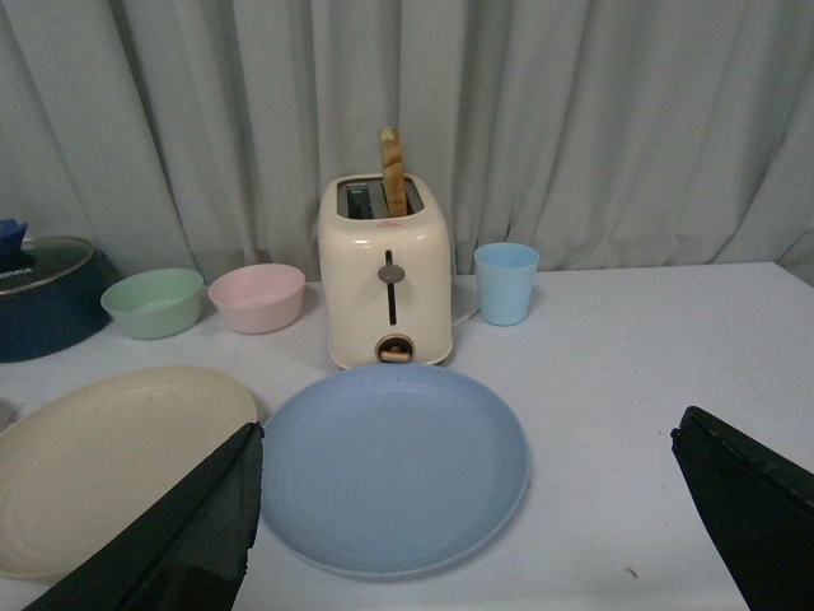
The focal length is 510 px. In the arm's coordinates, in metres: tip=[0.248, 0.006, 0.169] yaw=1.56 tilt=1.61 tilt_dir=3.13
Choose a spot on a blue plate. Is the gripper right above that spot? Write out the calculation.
Blue plate: pixel (394, 463)
Going straight down, the gripper lands: below the picture
Error right in the picture ~ -0.028 m
Error up in the picture ~ 0.244 m
Picture right, in the arm's axes = (cos(yaw), sin(yaw)) = (cos(1.56), sin(1.56)) = (0.011, 1.000)
Picture up, in the arm's axes = (-sin(yaw), cos(yaw)) = (-1.000, 0.011)
Move = error right * picture right + error up * picture up = -0.028 * (0.011, 1.000) + 0.244 * (-1.000, 0.011) = (-0.244, -0.025) m
New position = tip + move = (0.248, 0.006) + (-0.244, -0.025) = (0.004, -0.019) m
Distance to move = sqrt((-0.244)**2 + (-0.025)**2) = 0.245 m
Lined up (within 0.02 m)? 0.245 >= 0.02, so no
